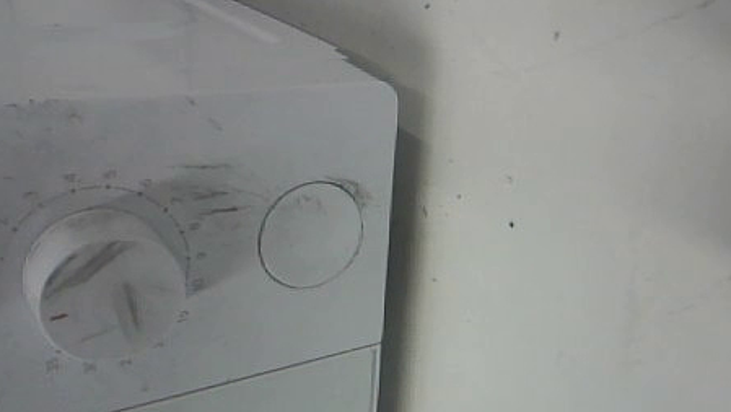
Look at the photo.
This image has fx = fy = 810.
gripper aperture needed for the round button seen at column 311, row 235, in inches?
1.4 in.

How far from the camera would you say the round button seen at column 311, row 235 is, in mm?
251 mm.

